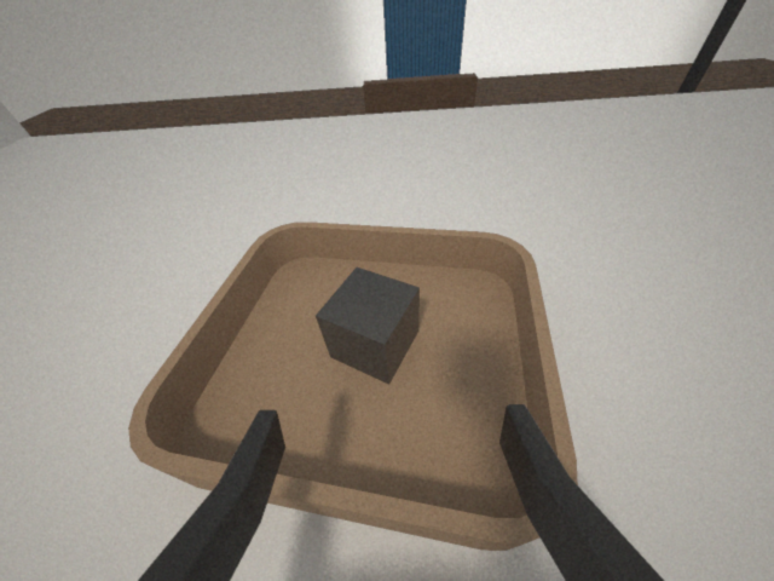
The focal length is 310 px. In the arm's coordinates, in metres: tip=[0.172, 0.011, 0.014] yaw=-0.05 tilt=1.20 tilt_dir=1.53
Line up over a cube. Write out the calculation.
Cube: pixel (370, 322)
Where the gripper would land if lowered vertically: (398, 474)
Gap right in the image: about -0.010 m
Gap up in the image: about 0.062 m
Image right, in the arm's axes = (cos(yaw), sin(yaw)) = (cos(-0.05), sin(-0.05)) = (0.999, -0.050)
Image up, in the arm's axes = (-sin(yaw), cos(yaw)) = (0.050, 0.999)
Move = gap right * image right + gap up * image up = -0.010 * (0.999, -0.050) + 0.062 * (0.050, 0.999) = (-0.007, 0.062) m
Goal = tip + move = (0.172, 0.011) + (-0.007, 0.062) = (0.165, 0.073) m
Length of the move = sqrt((-0.007)^2 + 0.062^2) = 0.062 m
Lined up to begin with (within 0.02 m)? 0.062 >= 0.02, so no
